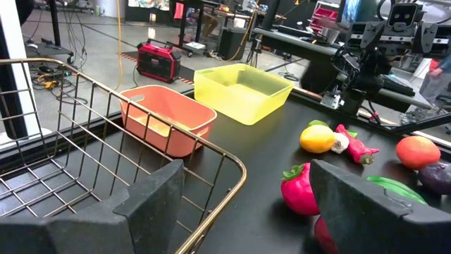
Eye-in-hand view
Question: Does the lemon at (317, 140) measure less than 13 centimetres from side to side? Reply YES or NO.
Answer: YES

Question: Please give distance of the pepper at (361, 152) from the red fruit at (417, 151). Report lengths in centimetres.
Answer: Roughly 12.7 centimetres.

